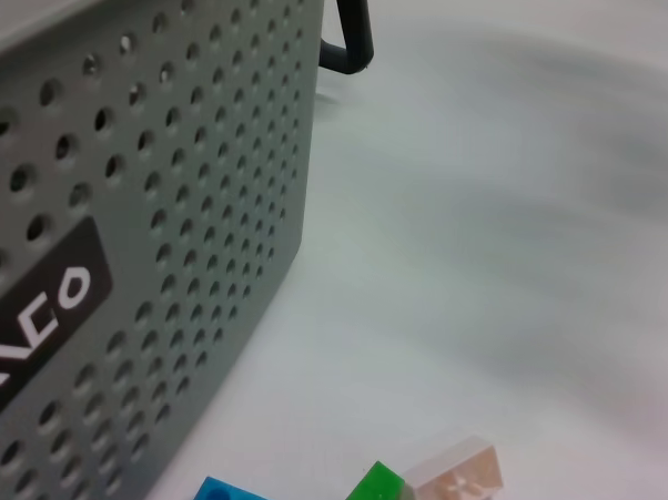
the surface at x=134, y=172 distance from viewpoint - 13.6cm.
depth reading for the surface at x=191, y=335 - 18.7cm.
the surface at x=376, y=466 depth estimate - 18.8cm.
the surface at x=494, y=347 depth estimate - 26.1cm.
farthest of the surface at x=137, y=38 and the surface at x=263, y=162 - The surface at x=263, y=162.
depth reading for the surface at x=201, y=353 - 19.8cm.
straight-line distance the surface at x=191, y=335 to the surface at x=263, y=162 - 5.5cm.
d(the surface at x=494, y=347, the surface at x=376, y=466) - 9.1cm.
